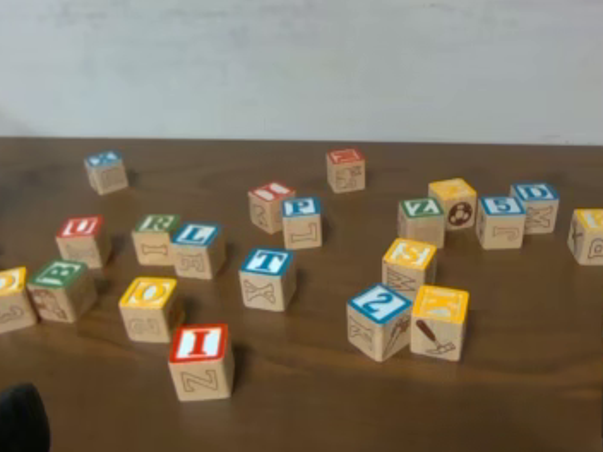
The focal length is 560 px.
Prompt: With x increasing toward the image's left edge, which of the wooden cube at 199,363 or the J-marked block at 379,310 has the smaller x?
a. the J-marked block b. the wooden cube
Response: a

Prompt: Should a stitched panorama frame go on the right or left edge to reveal more space on the wooden cube at 199,363's side of the gripper?
a. left b. right
Response: a

